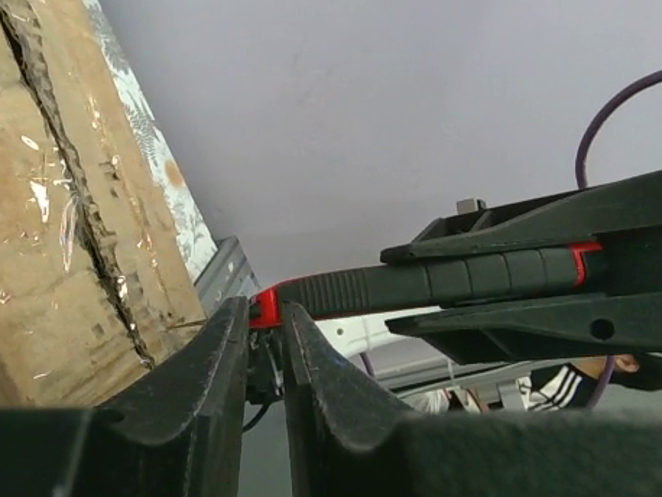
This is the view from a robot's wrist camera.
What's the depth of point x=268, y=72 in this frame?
approximately 0.734 meters
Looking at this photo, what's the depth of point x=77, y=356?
approximately 0.156 meters
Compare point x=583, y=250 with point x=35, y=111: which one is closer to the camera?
point x=35, y=111
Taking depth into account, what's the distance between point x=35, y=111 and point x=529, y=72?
approximately 0.655 meters
